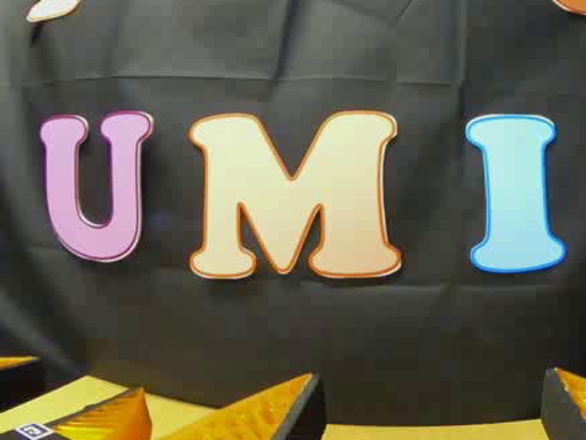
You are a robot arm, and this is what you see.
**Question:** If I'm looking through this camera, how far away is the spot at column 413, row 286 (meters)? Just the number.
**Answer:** 0.684

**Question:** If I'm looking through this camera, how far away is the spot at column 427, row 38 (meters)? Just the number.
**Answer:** 0.677

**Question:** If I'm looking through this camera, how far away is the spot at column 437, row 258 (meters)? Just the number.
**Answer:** 0.675

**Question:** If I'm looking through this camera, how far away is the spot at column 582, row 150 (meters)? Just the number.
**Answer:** 0.618

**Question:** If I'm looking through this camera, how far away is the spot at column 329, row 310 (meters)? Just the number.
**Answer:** 0.714

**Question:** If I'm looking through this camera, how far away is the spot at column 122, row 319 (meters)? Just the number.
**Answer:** 0.773

